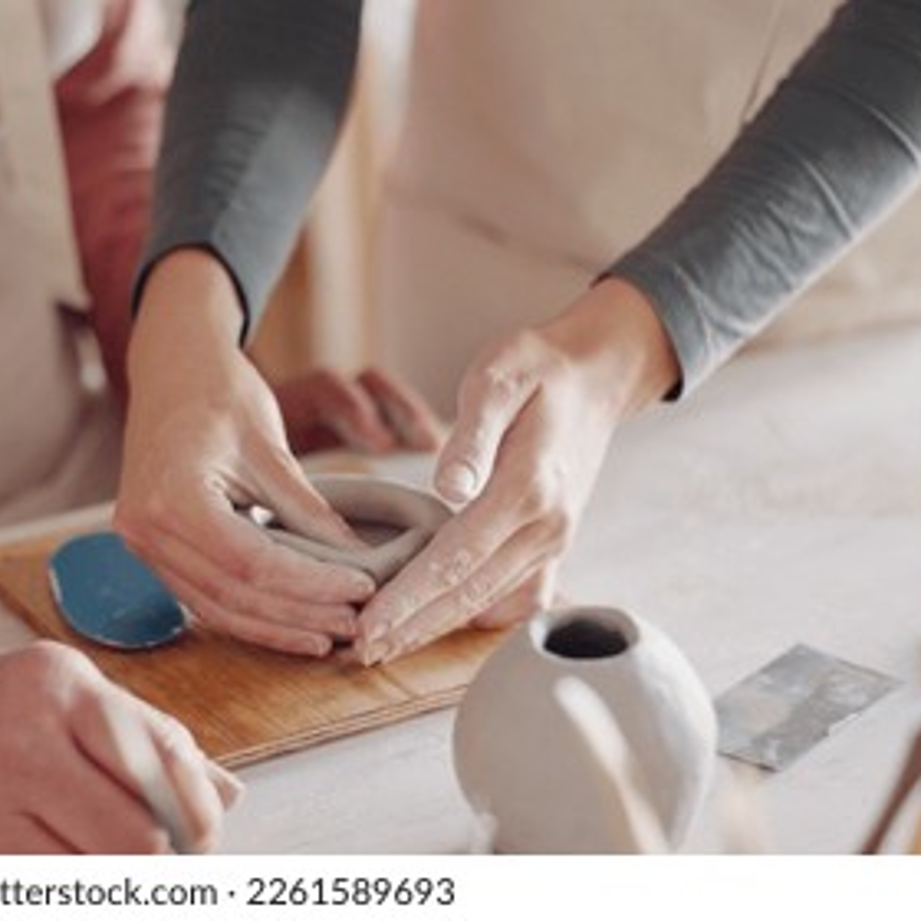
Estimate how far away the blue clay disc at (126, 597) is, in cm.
117.3
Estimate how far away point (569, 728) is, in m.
0.870
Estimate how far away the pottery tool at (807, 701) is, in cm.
106.0
